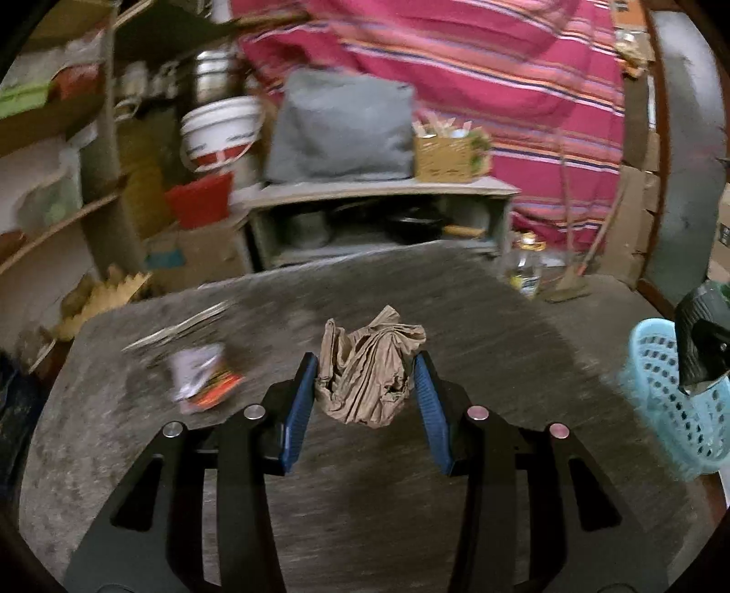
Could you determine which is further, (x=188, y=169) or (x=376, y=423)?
(x=188, y=169)

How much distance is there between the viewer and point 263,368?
266 millimetres

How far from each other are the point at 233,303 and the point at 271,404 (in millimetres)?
316

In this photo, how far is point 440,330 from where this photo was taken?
294 millimetres

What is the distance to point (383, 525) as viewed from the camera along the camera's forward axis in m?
0.135

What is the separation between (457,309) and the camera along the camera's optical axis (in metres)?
0.320

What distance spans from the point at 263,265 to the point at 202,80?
0.699 m

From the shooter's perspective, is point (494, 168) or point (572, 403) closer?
point (572, 403)

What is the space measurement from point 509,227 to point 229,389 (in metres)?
0.812

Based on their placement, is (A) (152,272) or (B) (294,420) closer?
(B) (294,420)

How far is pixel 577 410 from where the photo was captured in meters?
0.178

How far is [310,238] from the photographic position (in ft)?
2.839

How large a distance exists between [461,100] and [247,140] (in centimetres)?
80.8

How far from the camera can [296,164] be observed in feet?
2.751

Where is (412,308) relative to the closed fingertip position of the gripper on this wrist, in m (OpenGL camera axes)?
(0.057, 0.014, -0.201)

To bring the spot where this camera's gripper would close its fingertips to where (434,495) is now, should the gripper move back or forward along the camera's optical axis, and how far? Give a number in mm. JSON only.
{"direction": "forward", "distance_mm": 20}

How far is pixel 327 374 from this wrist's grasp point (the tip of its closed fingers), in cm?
3.2

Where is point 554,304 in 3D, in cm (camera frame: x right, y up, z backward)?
(87.9, -6.4, -109.4)

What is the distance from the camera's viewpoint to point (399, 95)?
25.22 inches

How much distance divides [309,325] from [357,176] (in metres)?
0.592

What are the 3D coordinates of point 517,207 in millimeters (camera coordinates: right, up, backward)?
(697, 384, -1118)

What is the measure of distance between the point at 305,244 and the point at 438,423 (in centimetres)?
84.6

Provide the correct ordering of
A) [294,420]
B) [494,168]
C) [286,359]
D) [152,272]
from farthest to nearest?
[494,168]
[152,272]
[286,359]
[294,420]

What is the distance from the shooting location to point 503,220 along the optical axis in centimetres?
74.2

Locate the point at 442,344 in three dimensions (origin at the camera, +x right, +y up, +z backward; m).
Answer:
(0.078, -0.054, -0.275)

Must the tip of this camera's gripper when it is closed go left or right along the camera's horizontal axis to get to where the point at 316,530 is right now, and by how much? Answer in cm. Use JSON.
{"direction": "left", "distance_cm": 3.2}

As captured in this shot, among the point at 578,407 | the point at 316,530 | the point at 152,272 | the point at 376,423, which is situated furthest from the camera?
the point at 152,272
